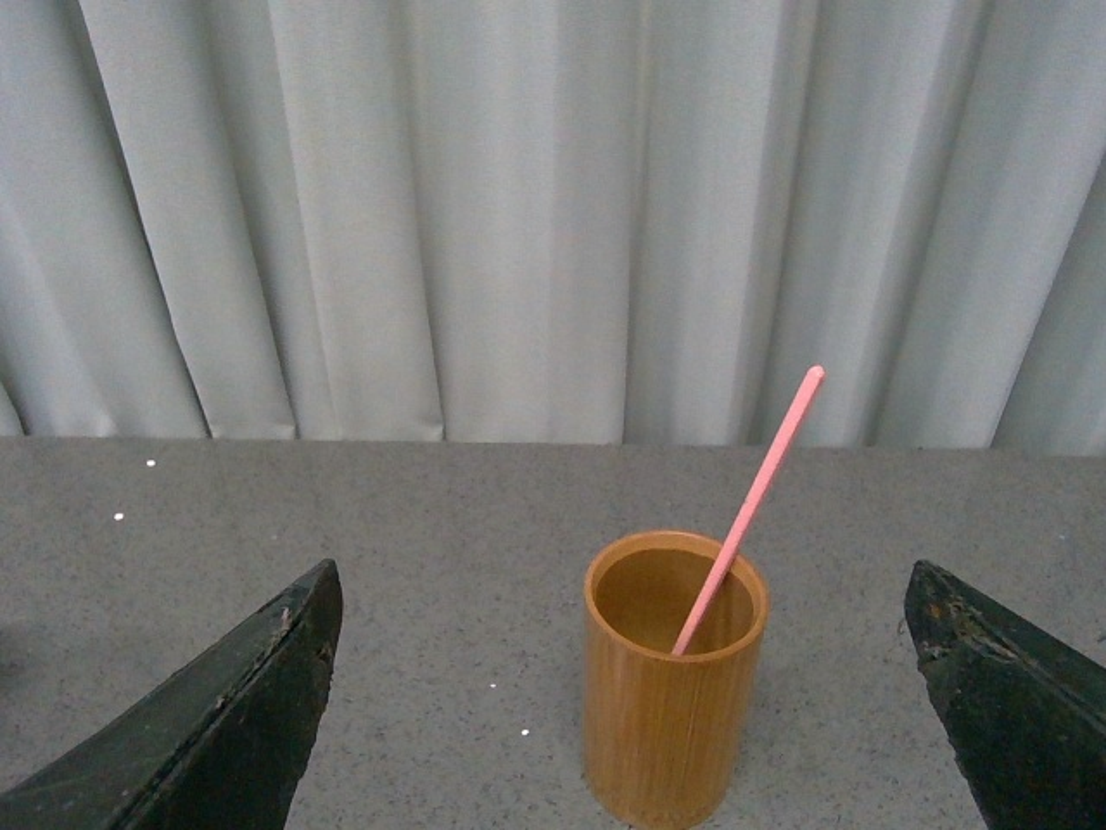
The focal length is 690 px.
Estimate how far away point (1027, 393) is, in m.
0.668
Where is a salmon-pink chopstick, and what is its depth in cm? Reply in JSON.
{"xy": [816, 372], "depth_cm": 30.9}
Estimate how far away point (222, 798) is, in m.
0.071
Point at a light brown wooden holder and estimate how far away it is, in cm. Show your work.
Location: (662, 713)
Edges: (586, 680), (752, 680)
Apparent span = 752 - 586 = 166 px
Actual span ~ 7.4 cm
Depth = focal length * actual span / apparent span = 690 * 7.4 / 166 = 30.8 cm
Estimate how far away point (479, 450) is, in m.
0.644
